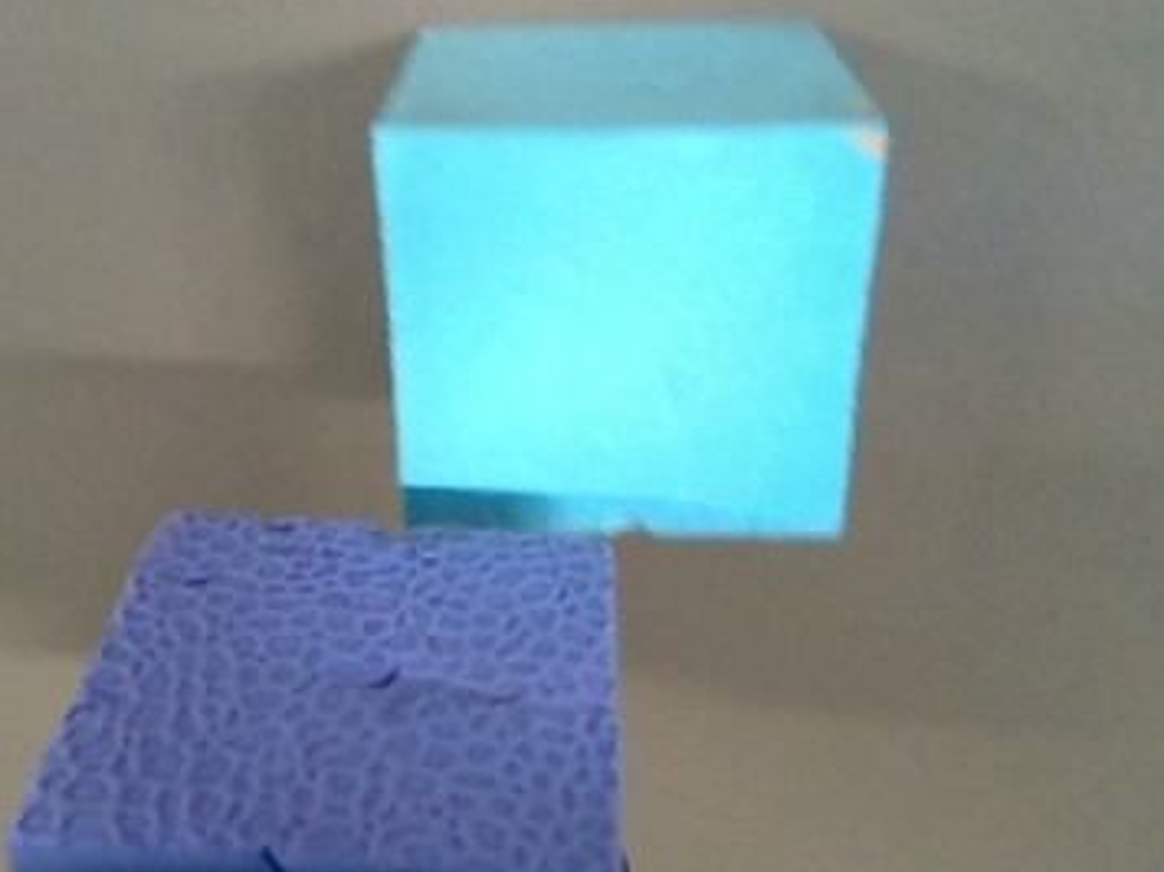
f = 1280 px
- If the light blue block @ (631, 280) should be pushed toward the purple block @ (336, 837), do the fingers go on its left or right side in the camera image?
= right
- After turning the printed photo 180 degrees, which side of the purple block @ (336, 837) is the light blue block @ (631, 280) on, left or right?
= left
